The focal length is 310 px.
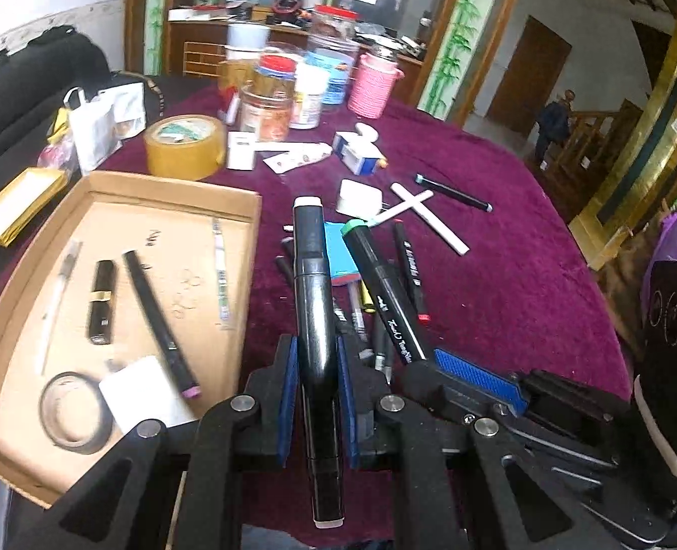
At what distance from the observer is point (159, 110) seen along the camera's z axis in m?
0.917

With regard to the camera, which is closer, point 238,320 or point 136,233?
point 238,320

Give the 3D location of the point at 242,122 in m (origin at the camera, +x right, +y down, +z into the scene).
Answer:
(-0.142, -0.230, 0.410)

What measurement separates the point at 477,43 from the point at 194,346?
163.2 centimetres

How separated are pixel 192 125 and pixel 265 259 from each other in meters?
0.237

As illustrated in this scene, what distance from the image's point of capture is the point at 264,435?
2.78 inches

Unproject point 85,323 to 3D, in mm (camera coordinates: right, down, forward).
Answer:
(-203, 42, 187)

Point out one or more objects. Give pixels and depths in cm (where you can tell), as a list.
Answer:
- purple table [506,285]: 38.4 cm
- purple-tipped marker [158,315]: 20.4 cm
- cardboard tray [4,335]

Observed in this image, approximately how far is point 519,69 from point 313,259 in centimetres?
528.5

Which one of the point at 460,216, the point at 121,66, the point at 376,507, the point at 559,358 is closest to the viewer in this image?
the point at 376,507

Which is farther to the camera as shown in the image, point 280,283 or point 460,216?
point 460,216

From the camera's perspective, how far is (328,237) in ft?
1.018

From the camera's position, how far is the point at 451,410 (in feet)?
0.361

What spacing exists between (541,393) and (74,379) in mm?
289

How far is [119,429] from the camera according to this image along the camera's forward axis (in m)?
0.152

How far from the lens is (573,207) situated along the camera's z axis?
2327 millimetres

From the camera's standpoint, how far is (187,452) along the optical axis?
61 millimetres

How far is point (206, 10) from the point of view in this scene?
2.908 feet
